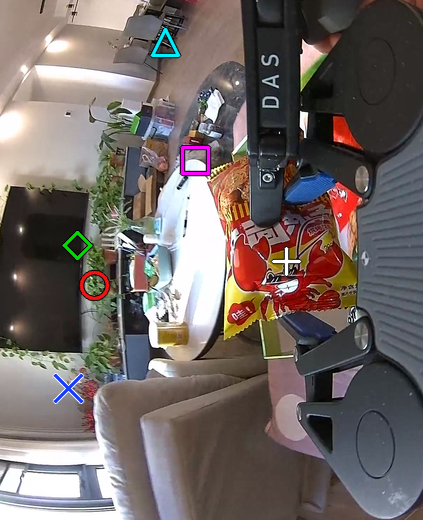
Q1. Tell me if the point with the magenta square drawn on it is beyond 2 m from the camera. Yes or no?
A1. No

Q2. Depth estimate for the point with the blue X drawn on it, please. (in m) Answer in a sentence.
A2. The depth of the point with the blue X drawn on it is 1.89 m.

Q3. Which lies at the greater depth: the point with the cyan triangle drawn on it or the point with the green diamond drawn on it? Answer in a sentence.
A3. For the point with the cyan triangle drawn on it versus the point with the green diamond drawn on it, the deeper object is the point with the cyan triangle drawn on it.

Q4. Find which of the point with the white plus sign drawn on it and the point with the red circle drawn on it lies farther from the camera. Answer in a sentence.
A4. Between the point with the white plus sign drawn on it and the point with the red circle drawn on it, the object deeper in the scene is the point with the red circle drawn on it.

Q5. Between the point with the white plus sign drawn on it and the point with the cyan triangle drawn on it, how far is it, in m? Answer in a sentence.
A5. The Euclidean distance from the point with the cyan triangle drawn on it to the point with the white plus sign drawn on it measures 5.04 m.

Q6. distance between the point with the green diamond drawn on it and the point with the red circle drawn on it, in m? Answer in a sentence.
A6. The 3D distance between the point with the green diamond drawn on it and the point with the red circle drawn on it comes to 0.48 m.

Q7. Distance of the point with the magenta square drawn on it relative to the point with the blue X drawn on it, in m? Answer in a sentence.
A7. A straight line from the point with the blue X drawn on it to the point with the magenta square drawn on it would be 2.13 m long.

